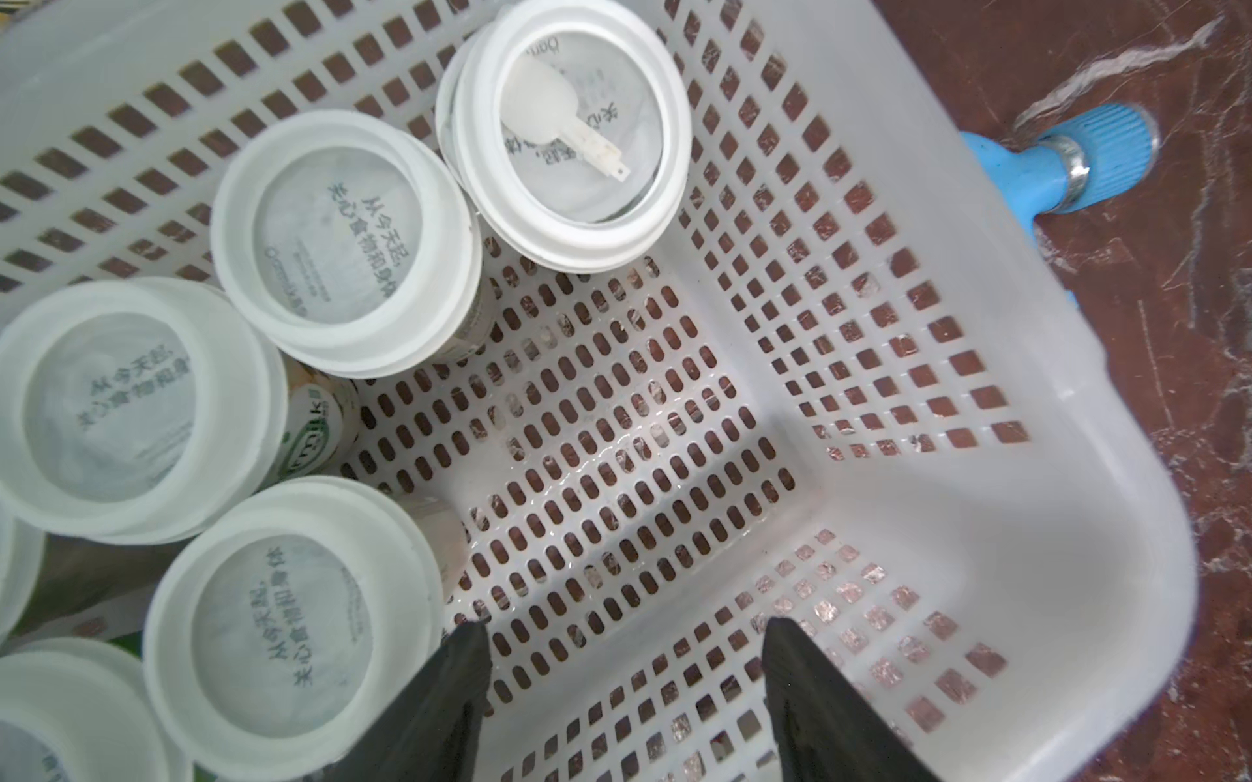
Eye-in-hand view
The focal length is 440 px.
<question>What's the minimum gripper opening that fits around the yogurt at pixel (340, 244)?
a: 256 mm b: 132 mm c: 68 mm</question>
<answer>c</answer>
